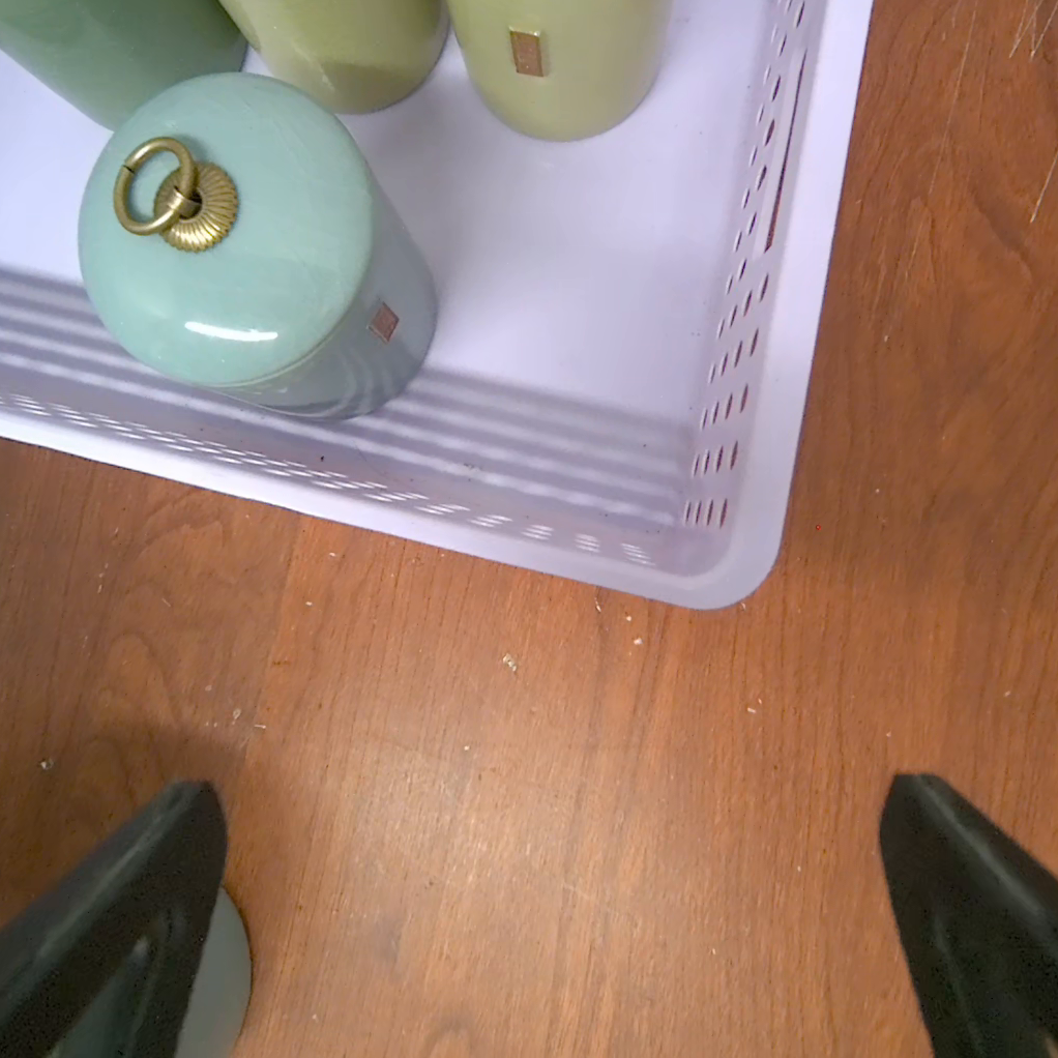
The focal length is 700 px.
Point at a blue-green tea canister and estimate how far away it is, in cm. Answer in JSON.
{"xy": [254, 270], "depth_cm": 17.2}
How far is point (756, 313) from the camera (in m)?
0.193
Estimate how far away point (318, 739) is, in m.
0.249
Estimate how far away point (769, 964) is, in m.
0.234
